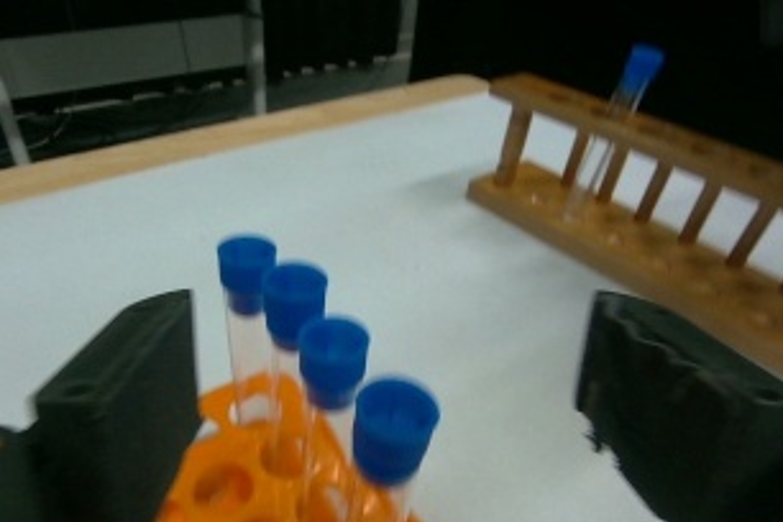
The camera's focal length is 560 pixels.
[request] If the blue-capped tube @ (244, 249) and the blue cap @ (395, 420) are sorted by x with reverse=True, which ends up last, the blue cap @ (395, 420) or the blue-capped tube?
[reply] the blue-capped tube
[request] If this image were a map with north pointing down, which of the blue cap @ (395, 420) or the blue-capped tube would lie further north?
[reply] the blue cap
[request] If you extend the line from the blue-capped tube through the blue cap @ (395, 420) beyond the blue cap @ (395, 420), does it keep heading left or right horizontally?
[reply] right
